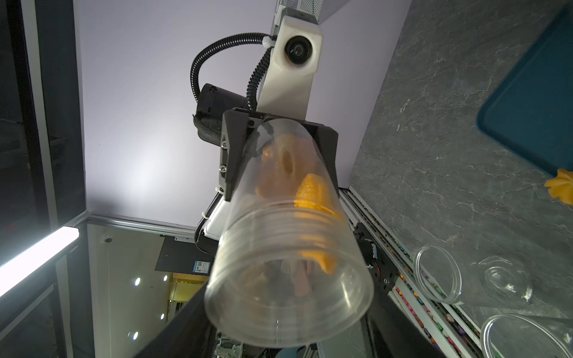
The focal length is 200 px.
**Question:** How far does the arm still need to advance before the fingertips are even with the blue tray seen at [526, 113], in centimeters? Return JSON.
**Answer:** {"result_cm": 23.6}

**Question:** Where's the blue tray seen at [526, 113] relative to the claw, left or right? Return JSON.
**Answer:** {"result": "right"}

